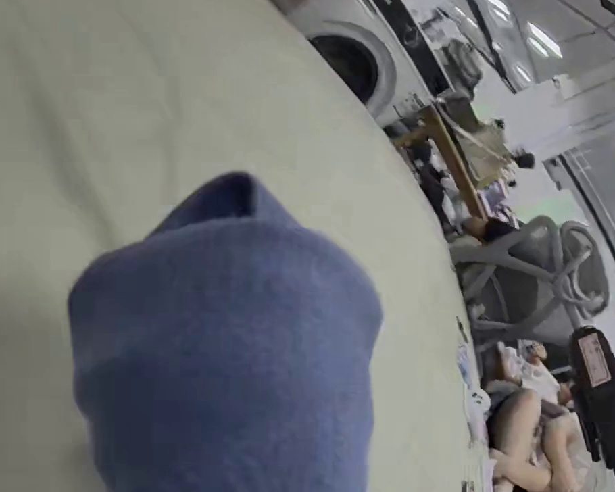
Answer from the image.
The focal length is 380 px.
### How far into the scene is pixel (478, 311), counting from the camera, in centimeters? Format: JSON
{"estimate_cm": 134.5}

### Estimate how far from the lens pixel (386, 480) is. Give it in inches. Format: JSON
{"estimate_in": 14.9}

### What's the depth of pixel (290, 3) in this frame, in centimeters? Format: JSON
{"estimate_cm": 115.2}

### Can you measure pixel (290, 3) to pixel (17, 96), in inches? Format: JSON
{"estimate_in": 48.3}

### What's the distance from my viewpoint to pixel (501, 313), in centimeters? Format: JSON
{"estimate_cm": 137.0}

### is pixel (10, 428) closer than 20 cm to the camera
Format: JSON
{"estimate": true}

